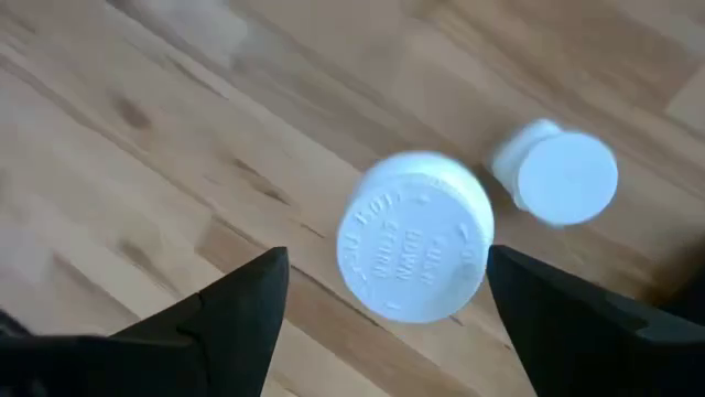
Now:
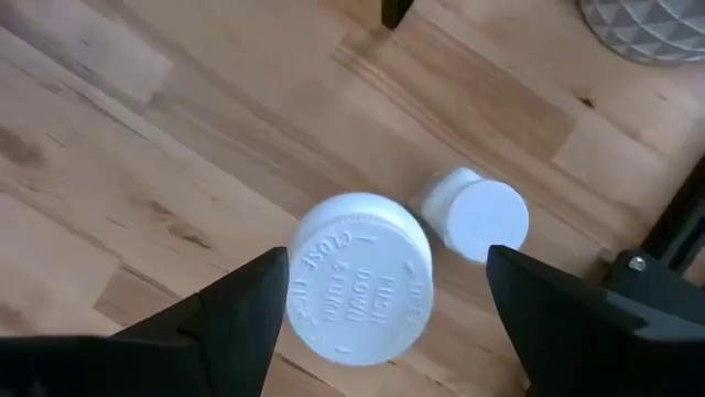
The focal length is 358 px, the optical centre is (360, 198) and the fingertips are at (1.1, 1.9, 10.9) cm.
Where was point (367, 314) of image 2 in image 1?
[416, 274]
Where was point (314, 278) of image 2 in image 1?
[365, 235]
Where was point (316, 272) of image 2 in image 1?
[367, 230]
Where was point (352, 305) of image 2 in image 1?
[401, 264]
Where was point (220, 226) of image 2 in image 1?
[296, 183]
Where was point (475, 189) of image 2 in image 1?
[551, 143]
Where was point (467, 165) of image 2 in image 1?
[547, 117]
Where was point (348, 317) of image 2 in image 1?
[397, 275]
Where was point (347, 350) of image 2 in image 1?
[396, 306]
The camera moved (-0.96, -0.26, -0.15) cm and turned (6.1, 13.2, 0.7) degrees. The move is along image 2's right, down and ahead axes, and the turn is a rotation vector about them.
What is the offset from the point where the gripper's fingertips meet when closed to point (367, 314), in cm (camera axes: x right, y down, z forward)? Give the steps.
Same point in image 1: (416, 274)
Lens distortion: small
Corrected for the turn = (416, 274) rotated by (-6.1, -13.2, -0.7) degrees = (335, 314)
Shift in x = 335 − 367 = -32 px
Pixels from centre = 335 − 360 = -25 px
Depth = (focal length × move right − pixels from centre × move ahead) ÷ shift = (358 × (-0.96) − (-25) × (-0.15)) ÷ (-32) = (-343.68 − 3.75) ÷ (-32) = -347.43 ÷ (-32) = 10.9 cm
Right of the camera = (x − centre x) × depth ÷ focal length = (367 − 360) × 10.9 ÷ 358 = 0.2 cm
Down from the camera = (y − centre y) × depth ÷ focal length = (314 − 198) × 10.9 ÷ 358 = 3.5 cm
From the fingertips = (right, down, depth) − fingertips = (0.2, 3.5, 10.9) − (1.1, 1.9, 10.9) = (-0.9, 1.6, 0.0) cm
Between the fingers? maybe
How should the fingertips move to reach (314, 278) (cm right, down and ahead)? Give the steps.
Same point in image 1: (365, 235)
Lens distortion: small
Corrected for the turn = (365, 235) rotated by (-6.1, -13.2, -0.7) degrees = (281, 276)
Shift in x = 281 − 314 = -33 px
Pixels from centre = 281 − 360 = -79 px
Depth = (focal length × move right − pixels from centre × move ahead) ÷ shift = (358 × (-0.96) − (-79) × (-0.15)) ÷ (-33) = (-343.68 − 11.85) ÷ (-33) = -355.53 ÷ (-33) = 10.8 cm
Right of the camera = (x − centre x) × depth ÷ focal length = (314 − 360) × 10.8 ÷ 358 = -1.4 cm
Down from the camera = (y − centre y) × depth ÷ focal length = (278 − 198) × 10.8 ÷ 358 = 2.4 cm
From the fingertips = (right, down, depth) − fingertips = (-1.4, 2.4, 10.8) − (1.1, 1.9, 10.9) = (-2.5, 0.5, -0.1) cm
Between the fingers? maybe
